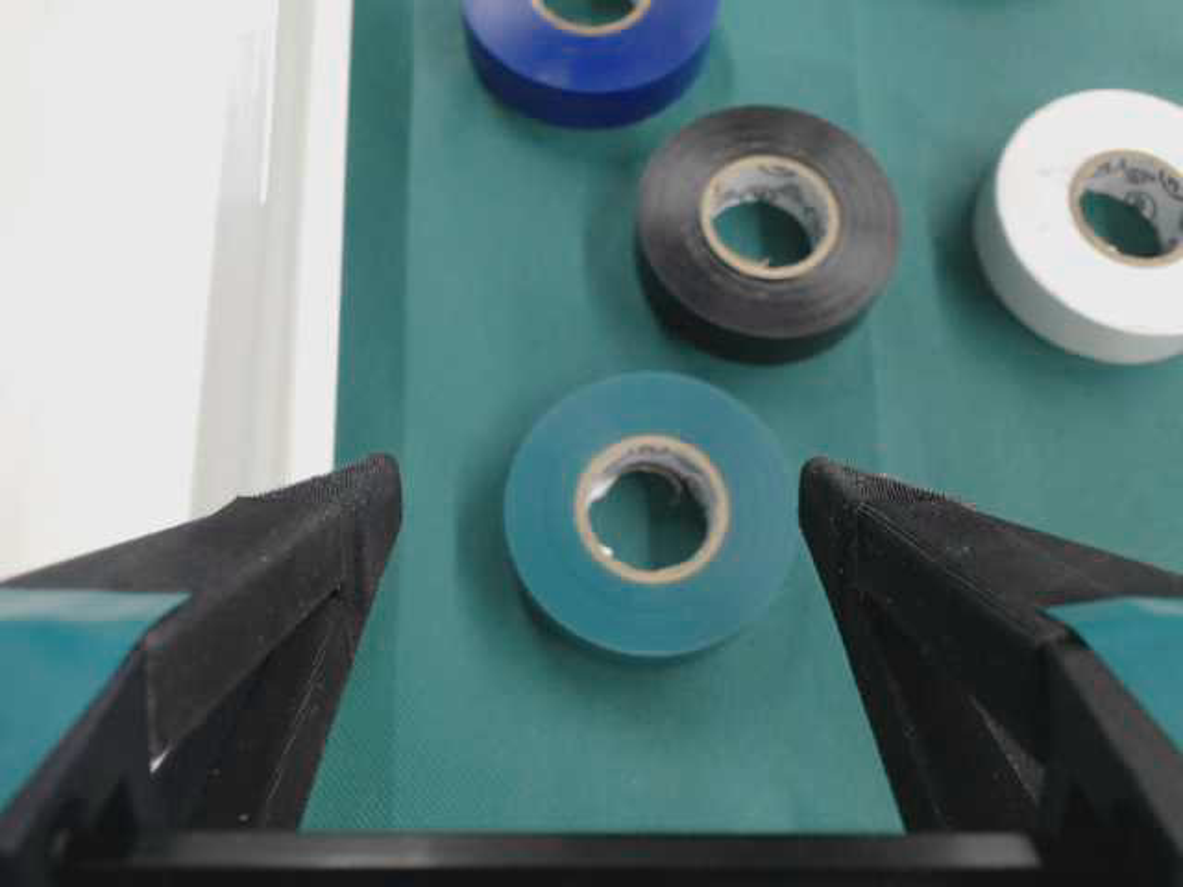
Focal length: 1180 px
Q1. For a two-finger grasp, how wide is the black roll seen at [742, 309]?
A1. 6.9 cm.

